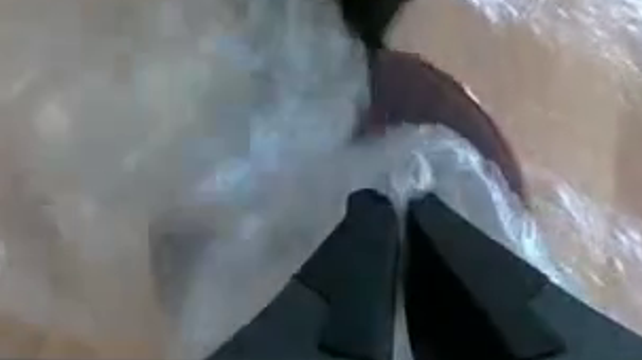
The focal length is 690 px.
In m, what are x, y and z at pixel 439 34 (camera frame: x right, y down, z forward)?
(0.045, -0.055, 0.255)

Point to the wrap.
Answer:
(403, 164)

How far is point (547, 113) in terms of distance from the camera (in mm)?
252

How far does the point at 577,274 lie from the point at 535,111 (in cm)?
6.1

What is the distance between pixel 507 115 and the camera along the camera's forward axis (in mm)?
250

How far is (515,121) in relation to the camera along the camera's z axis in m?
0.251

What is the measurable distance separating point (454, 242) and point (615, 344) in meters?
0.026

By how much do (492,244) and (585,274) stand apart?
168 millimetres

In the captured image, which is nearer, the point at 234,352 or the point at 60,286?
the point at 234,352

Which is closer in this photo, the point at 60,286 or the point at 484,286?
the point at 484,286

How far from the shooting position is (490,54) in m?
0.255

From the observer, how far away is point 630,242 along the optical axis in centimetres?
23.9

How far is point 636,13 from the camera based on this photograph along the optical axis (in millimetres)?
263

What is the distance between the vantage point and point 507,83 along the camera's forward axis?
25.3 centimetres

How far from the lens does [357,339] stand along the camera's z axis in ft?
0.206

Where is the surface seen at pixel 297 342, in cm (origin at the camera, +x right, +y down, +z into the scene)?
(-0.2, 1.4, 6.3)

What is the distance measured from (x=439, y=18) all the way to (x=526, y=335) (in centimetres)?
20.9
